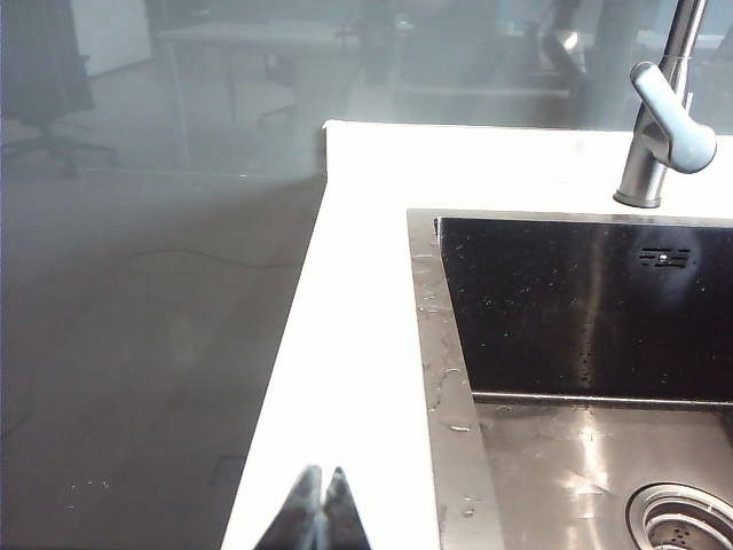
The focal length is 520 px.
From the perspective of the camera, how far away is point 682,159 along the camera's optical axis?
0.467 meters

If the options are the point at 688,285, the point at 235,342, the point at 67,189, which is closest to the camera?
the point at 688,285

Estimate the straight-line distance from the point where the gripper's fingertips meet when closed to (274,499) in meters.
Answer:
0.120

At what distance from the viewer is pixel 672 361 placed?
534 mm

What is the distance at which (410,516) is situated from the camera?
0.637ft

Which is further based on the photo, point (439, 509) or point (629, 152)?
point (629, 152)

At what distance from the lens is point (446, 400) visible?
0.816 ft

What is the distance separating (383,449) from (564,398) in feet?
1.278

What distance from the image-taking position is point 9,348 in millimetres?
718

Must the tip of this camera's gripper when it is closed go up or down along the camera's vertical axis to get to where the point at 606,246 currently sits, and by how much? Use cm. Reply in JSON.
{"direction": "up", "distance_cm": 6.5}

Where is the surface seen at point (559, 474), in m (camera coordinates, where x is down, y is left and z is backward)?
(0.182, -0.168, -0.479)

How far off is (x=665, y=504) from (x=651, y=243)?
0.754ft

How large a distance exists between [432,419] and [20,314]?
67.5 centimetres

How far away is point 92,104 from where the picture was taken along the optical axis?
22.61 inches

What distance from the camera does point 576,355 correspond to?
0.532 metres

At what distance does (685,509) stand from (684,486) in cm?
2.2

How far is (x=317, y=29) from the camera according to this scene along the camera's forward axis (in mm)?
548

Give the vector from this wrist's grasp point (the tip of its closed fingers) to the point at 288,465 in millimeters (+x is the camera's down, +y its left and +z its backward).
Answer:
(41, 27, -121)

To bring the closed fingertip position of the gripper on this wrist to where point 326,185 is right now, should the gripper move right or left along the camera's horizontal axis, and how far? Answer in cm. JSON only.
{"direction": "left", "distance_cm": 4.5}

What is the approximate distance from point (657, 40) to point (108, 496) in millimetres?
999

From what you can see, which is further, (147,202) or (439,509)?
(147,202)

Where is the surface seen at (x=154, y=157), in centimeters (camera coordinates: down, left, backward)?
(-13.7, 25.6, -60.2)

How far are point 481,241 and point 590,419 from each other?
230 millimetres

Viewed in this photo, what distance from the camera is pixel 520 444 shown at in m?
0.510

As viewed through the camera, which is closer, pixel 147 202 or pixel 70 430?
pixel 147 202

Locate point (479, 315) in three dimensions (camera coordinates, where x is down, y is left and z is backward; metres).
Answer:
(0.039, -0.101, -0.511)

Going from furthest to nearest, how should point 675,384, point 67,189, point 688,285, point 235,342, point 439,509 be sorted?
point 235,342 > point 67,189 > point 675,384 > point 688,285 > point 439,509
